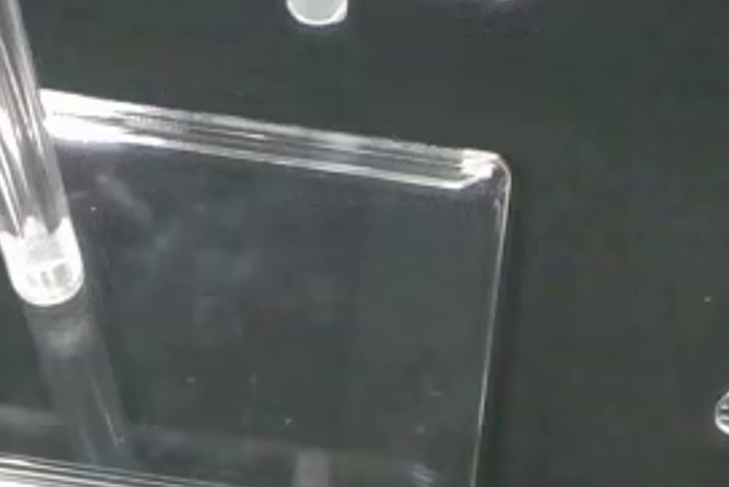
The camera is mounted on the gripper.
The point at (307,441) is 0 centimeters above the table.
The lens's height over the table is 33 centimeters.
